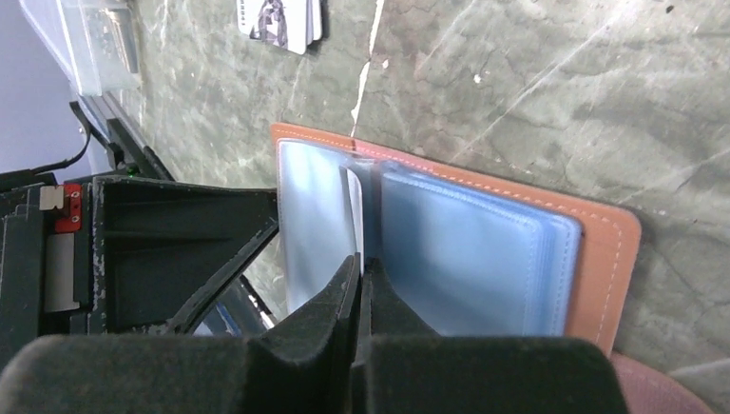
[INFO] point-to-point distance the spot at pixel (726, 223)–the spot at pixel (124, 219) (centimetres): 19.0
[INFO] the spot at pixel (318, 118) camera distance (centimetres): 17.6
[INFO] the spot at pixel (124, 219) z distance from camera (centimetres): 16.7
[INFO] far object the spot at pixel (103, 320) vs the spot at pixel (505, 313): spot at pixel (103, 320)
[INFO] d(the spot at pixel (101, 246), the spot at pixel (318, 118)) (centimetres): 9.6
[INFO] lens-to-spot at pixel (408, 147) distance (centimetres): 14.2
